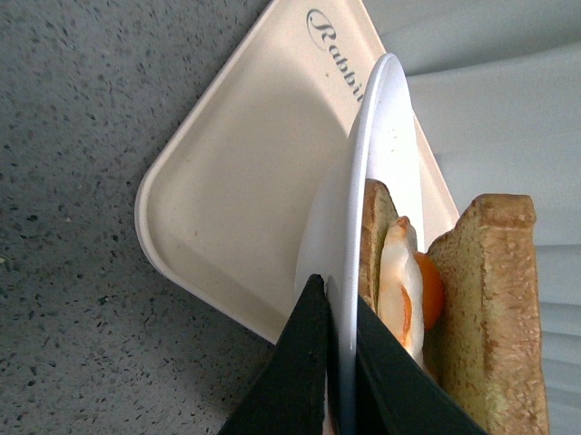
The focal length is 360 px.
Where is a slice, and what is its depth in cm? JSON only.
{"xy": [483, 344], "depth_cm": 11.8}
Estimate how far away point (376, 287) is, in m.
0.127
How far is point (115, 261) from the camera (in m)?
0.140
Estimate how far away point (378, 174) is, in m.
0.193
